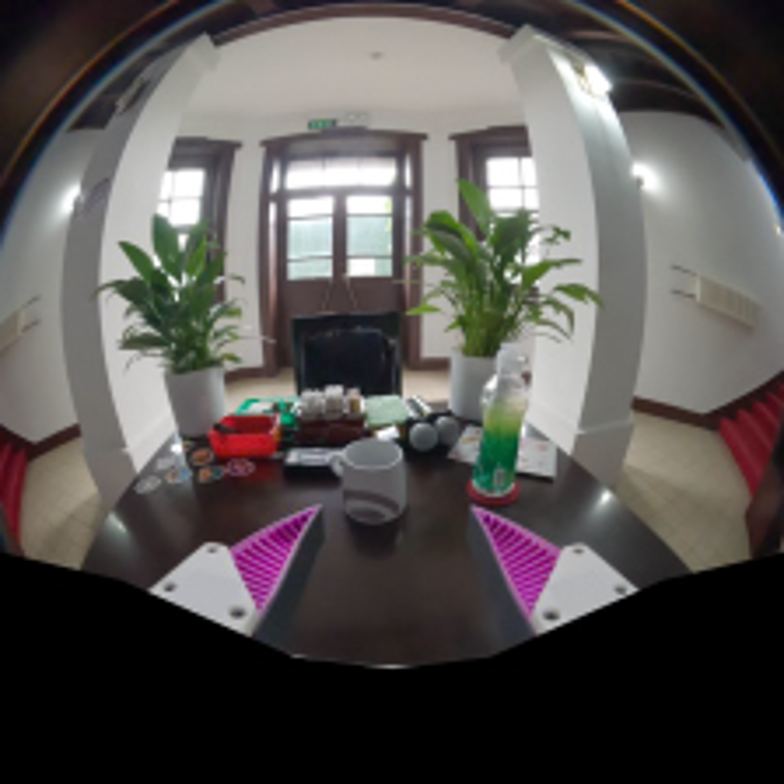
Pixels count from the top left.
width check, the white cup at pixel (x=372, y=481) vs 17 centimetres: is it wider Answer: No
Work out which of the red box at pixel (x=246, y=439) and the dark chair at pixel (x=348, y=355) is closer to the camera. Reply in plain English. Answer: Weighing the red box at pixel (x=246, y=439) against the dark chair at pixel (x=348, y=355) for camera distance, the nearer is the red box.
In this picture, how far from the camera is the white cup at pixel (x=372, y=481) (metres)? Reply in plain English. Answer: The z-distance from the camera to the white cup at pixel (x=372, y=481) is 0.379 metres.
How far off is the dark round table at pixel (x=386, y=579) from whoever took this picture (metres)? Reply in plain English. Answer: The dark round table at pixel (x=386, y=579) appears at a camera distance of 0.306 metres.
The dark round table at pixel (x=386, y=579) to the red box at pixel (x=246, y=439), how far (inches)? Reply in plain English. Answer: The distance separating the dark round table at pixel (x=386, y=579) and the red box at pixel (x=246, y=439) is roughly 14.8 inches.
